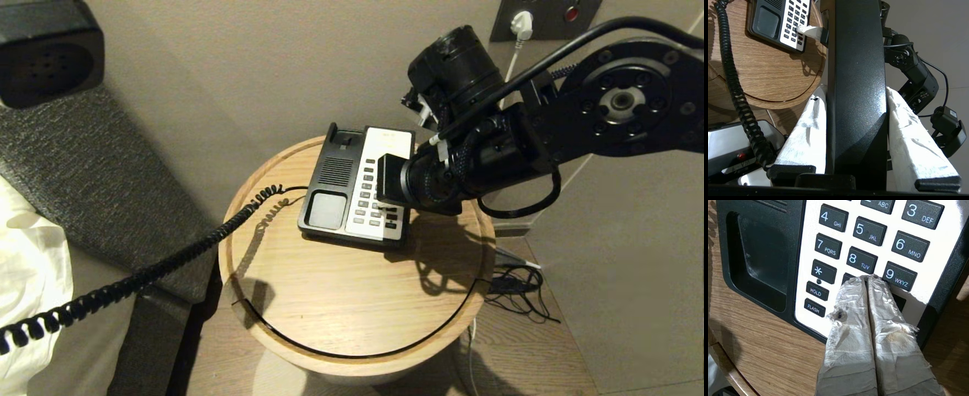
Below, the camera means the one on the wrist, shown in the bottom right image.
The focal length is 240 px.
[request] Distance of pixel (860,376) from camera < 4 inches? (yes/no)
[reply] Yes.
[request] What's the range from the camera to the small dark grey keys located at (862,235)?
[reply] 4.4 inches.
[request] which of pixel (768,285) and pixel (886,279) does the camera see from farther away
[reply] Pixel (768,285).
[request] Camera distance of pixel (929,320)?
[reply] 4.5 inches.
